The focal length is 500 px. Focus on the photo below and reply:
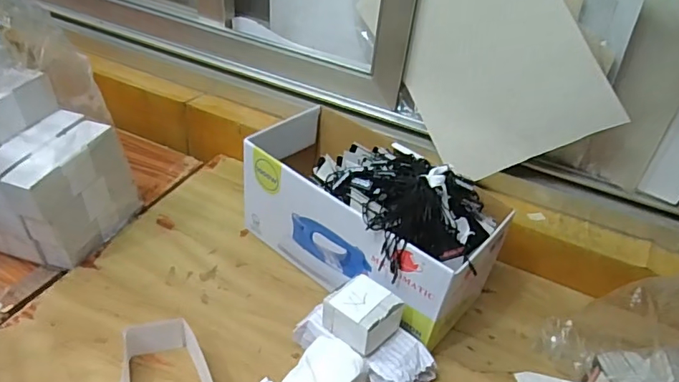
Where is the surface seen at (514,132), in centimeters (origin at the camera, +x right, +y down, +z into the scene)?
(20.2, -6.7, 58.1)

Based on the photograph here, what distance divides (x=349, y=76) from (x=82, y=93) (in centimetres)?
32.5

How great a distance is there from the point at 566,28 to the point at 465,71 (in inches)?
4.94

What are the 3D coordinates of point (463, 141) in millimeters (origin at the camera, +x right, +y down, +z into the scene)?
(155, -61, 628)

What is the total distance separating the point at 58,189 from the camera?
1.646 ft

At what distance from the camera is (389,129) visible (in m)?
0.679

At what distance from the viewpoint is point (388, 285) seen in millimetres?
486

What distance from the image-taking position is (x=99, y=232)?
1.903 feet

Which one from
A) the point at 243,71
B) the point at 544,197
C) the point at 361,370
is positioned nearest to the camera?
the point at 361,370

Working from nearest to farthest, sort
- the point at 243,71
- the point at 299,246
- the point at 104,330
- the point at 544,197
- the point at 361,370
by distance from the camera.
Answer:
1. the point at 361,370
2. the point at 104,330
3. the point at 299,246
4. the point at 544,197
5. the point at 243,71

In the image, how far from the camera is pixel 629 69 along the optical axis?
0.501m

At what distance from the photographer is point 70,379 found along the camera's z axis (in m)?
0.458

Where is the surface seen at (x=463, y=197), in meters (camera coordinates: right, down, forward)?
(0.115, 0.006, 0.469)

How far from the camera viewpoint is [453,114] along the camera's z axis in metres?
0.625

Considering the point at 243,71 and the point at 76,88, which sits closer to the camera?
the point at 76,88

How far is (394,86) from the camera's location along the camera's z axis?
0.653m

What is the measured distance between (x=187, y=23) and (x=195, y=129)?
6.32 inches

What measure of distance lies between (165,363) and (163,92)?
43.7cm

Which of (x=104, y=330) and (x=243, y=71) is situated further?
(x=243, y=71)

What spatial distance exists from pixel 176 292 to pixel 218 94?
1.098ft

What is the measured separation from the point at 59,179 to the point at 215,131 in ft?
0.879

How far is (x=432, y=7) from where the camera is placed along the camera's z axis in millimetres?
584

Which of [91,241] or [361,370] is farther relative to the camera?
[91,241]
